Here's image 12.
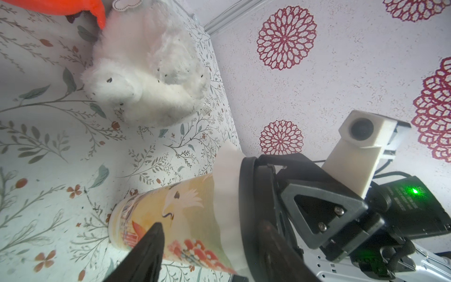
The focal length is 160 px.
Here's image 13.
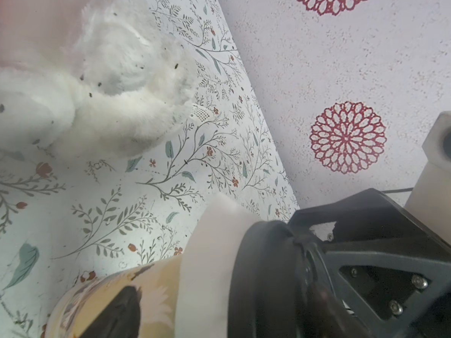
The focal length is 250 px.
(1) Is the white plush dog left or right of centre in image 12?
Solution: Left
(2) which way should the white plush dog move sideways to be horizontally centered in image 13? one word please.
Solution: Right
